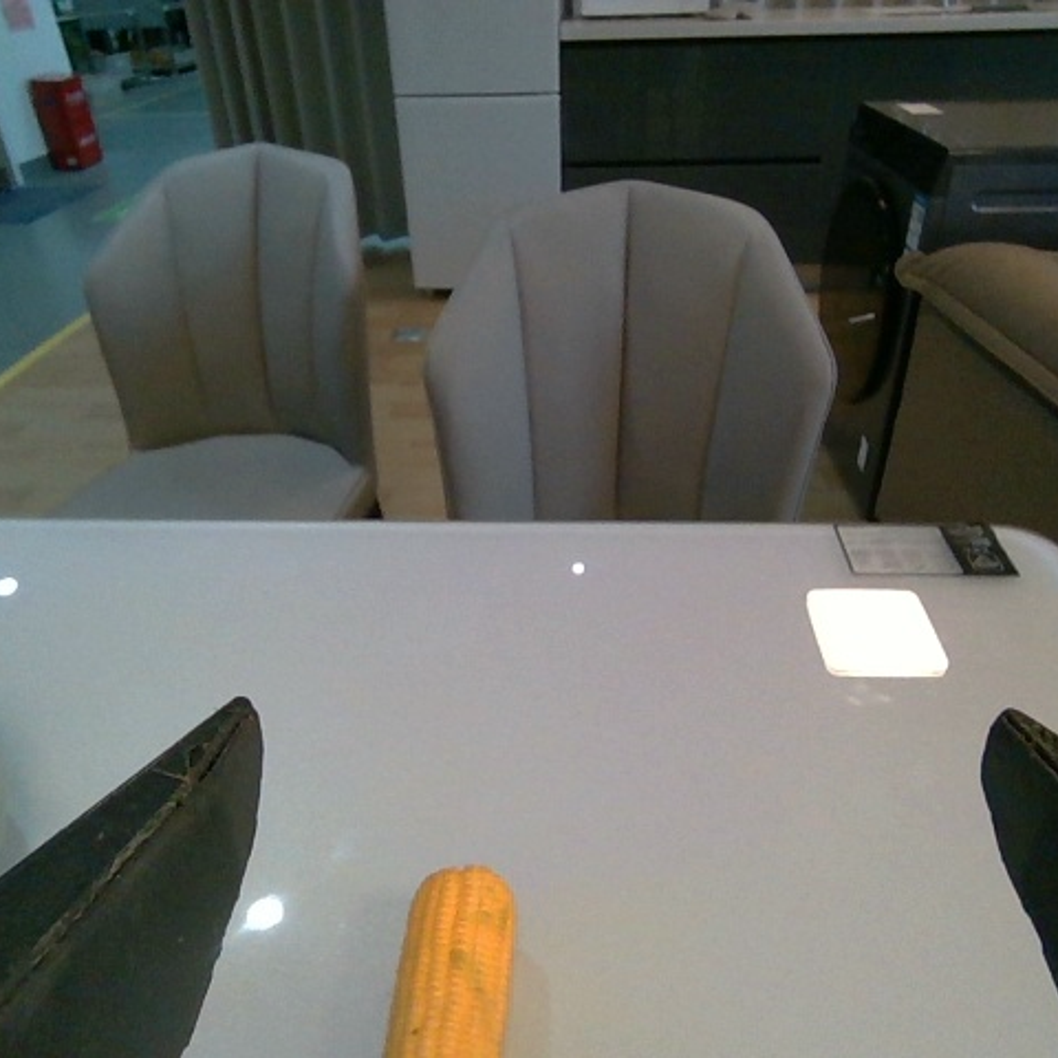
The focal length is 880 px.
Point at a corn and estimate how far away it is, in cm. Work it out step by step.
Position in the image: (455, 964)
Endpoints: (402, 957), (512, 971)
Apparent size = sqrt((512 - 402)^2 + (971 - 957)^2) = 111 px
Actual size ≈ 4.8 cm
Distance = focal length * actual size / apparent size = 880 * 4.8 / 111 = 38.1 cm
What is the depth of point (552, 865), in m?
0.479
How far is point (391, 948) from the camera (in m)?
0.425
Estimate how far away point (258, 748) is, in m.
0.100
